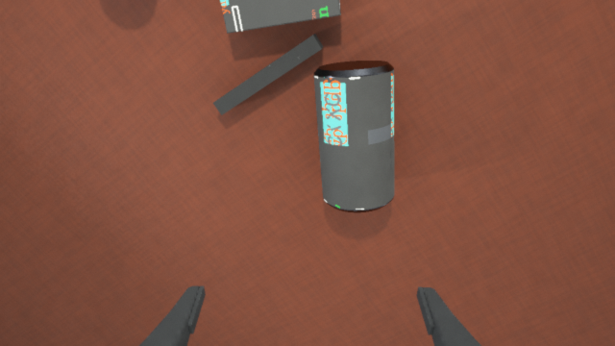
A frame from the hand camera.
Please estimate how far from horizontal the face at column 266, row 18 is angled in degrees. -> 0°
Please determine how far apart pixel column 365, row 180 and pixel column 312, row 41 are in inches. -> 5 inches
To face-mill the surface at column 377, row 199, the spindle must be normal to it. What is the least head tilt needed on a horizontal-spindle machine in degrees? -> 61°
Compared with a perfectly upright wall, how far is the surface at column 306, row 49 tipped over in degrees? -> 90°
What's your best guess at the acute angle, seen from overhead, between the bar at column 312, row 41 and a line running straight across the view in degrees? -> 33°
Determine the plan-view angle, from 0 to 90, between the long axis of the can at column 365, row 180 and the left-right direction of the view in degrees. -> 85°
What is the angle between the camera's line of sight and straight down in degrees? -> 23°
